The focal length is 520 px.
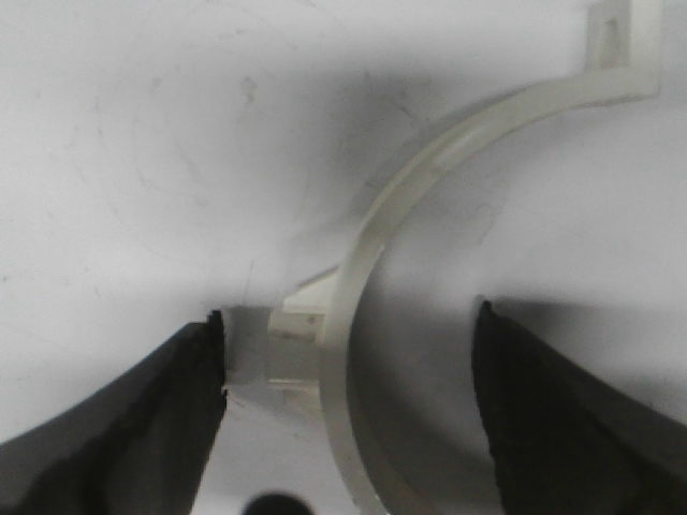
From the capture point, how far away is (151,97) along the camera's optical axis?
12.2 cm

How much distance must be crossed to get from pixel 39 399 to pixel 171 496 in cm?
6.4

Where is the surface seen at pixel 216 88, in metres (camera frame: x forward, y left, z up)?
(0.120, 0.029, 0.033)

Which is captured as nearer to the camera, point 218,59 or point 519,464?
point 519,464

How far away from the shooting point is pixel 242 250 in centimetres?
12.5

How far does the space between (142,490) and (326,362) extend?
1.67 inches

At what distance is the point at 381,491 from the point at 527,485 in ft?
0.120

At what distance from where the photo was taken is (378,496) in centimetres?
11.5

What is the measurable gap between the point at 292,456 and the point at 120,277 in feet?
0.200

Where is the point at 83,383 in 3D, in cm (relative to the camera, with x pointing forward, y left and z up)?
(13.2, 6.5, -3.7)

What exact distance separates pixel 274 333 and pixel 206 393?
0.018m

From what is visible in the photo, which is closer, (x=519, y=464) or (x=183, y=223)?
(x=519, y=464)

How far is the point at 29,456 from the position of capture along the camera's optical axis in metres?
0.065

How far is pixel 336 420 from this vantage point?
0.112 m

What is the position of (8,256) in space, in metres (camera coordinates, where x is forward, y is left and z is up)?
(0.129, 0.082, -0.006)

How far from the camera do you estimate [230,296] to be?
127 mm

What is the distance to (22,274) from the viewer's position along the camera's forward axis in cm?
12.9

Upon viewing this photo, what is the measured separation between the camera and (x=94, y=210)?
0.126 metres

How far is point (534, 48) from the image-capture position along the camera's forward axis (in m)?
0.115

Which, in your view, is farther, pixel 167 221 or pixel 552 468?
pixel 167 221

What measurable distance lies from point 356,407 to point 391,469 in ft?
0.063
